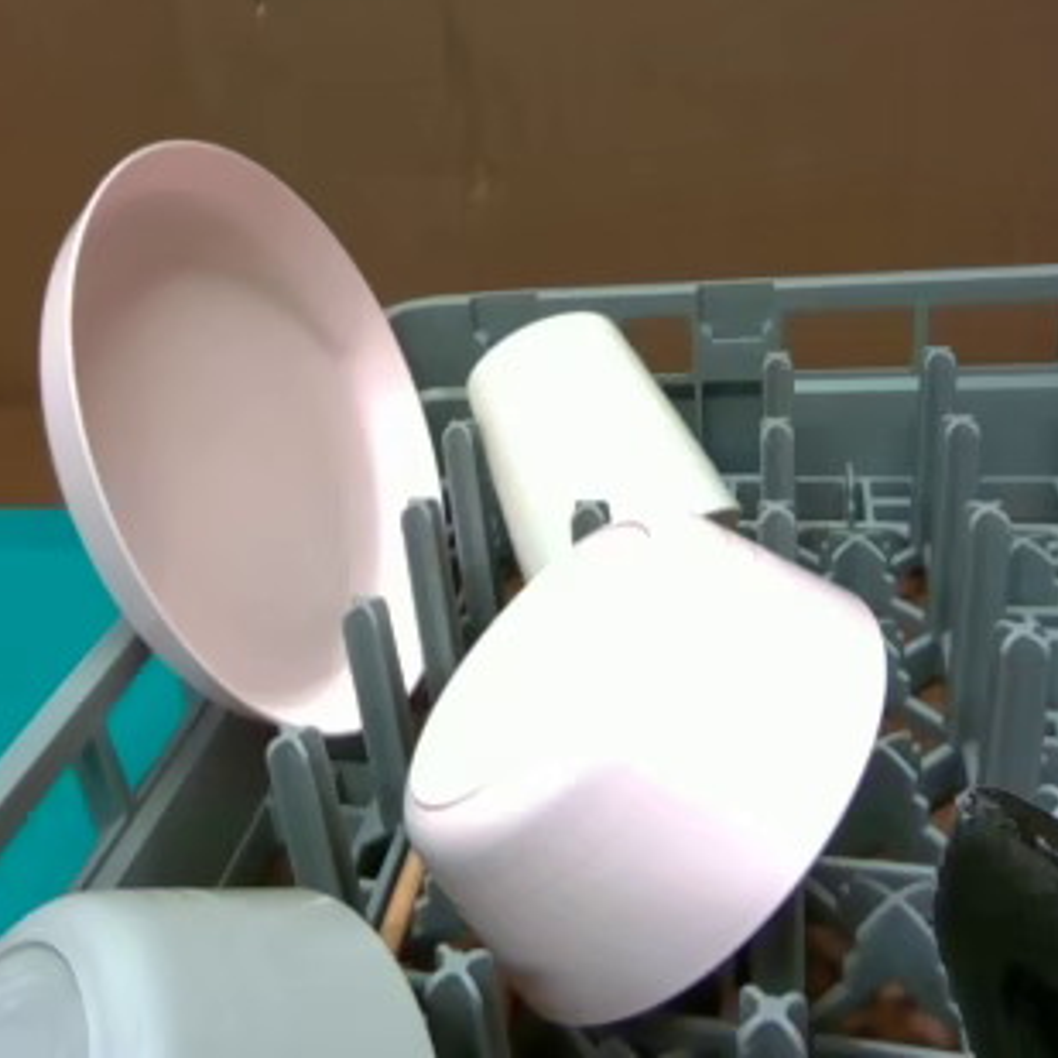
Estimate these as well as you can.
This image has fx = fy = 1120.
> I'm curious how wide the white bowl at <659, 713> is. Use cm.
It's about 10.2 centimeters across.
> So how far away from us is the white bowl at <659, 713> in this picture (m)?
It's 0.208 meters away.
